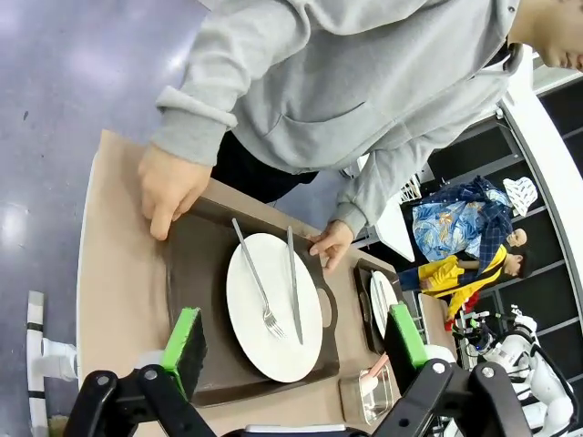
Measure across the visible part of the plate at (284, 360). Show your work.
Real span ≈ 25.3 cm
Opposite edges: (256, 234), (292, 381)
Span in pixels = √((292 − 256)² + (381 − 234)²) = 151 px
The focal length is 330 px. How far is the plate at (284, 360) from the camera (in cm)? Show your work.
Distance from the camera = focal length × real span / span in pixels = 330 × 25.3 / 151 = 55.3 cm
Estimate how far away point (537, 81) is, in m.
3.407
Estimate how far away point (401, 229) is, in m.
1.747
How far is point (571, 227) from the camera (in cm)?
291.0
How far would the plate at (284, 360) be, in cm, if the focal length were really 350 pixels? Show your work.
Distance from the camera = focal length × real span / span in pixels = 350 × 25.3 / 151 = 58.6 cm
